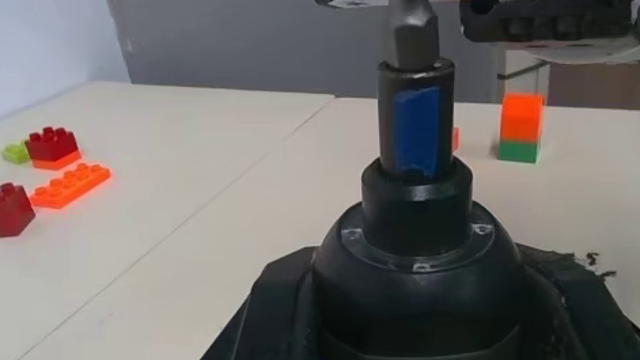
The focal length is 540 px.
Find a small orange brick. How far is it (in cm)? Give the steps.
Position in the image: (522, 109)
Opposite edges: (502, 116), (541, 118)
Size in pixels = sqrt((541 - 502)^2 + (118 - 116)^2) = 39 px
True size ≈ 3.2 cm
Distance = focal length * true size / size in pixels = 540 * 3.2 / 39 = 44.3 cm
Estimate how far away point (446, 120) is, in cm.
7.0
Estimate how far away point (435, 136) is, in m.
0.070
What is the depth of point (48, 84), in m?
0.748
